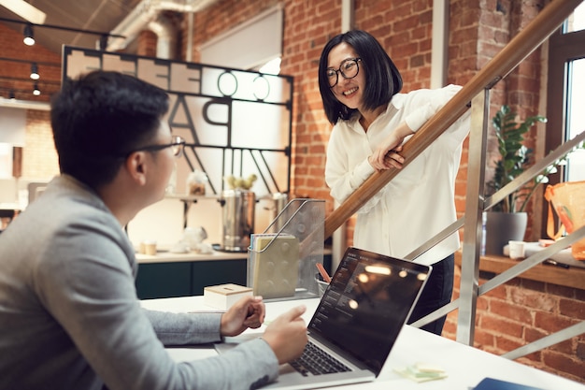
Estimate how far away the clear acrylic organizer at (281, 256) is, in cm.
173.9
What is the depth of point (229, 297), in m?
1.58
